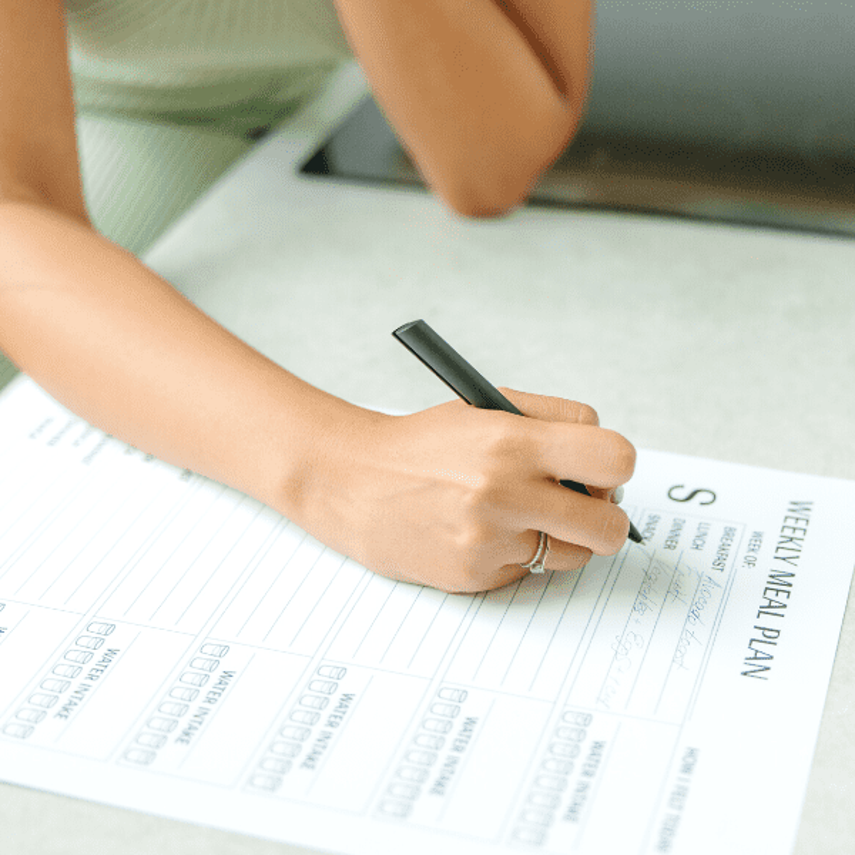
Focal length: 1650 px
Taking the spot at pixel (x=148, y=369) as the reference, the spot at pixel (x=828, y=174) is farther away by 0.164 m.
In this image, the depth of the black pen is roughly 0.590 m.
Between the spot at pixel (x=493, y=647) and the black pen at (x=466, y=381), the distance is 0.095 m.
